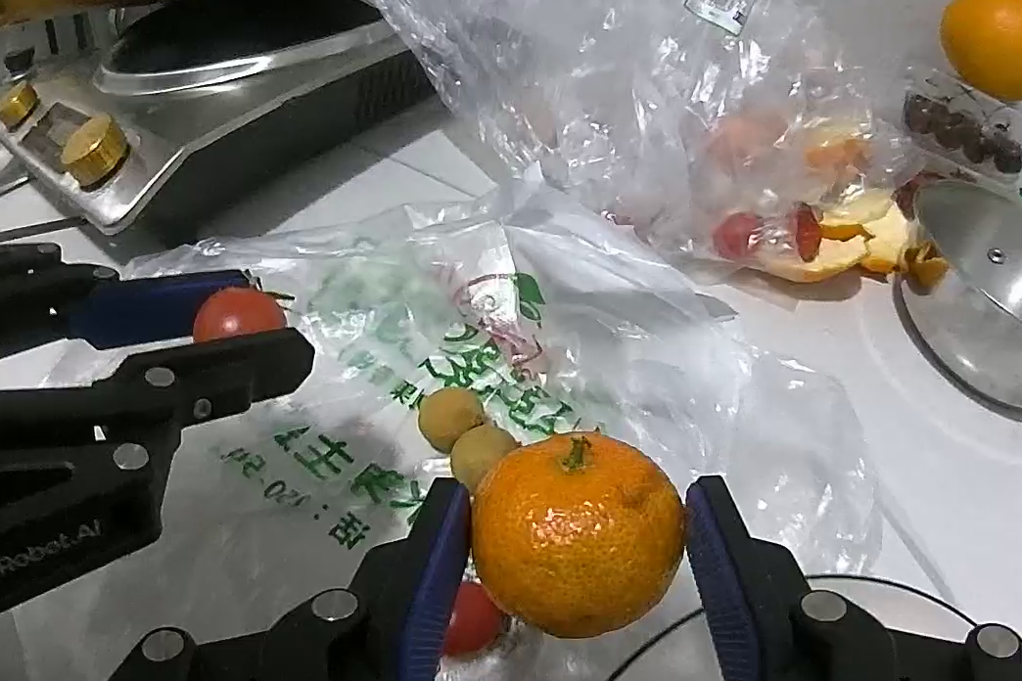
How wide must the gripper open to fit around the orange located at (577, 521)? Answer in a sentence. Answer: I'd estimate 3.9 cm.
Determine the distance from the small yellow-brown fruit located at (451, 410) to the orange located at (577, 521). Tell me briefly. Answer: About 13.3 cm.
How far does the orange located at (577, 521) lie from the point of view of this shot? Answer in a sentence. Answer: That's 10.1 cm.
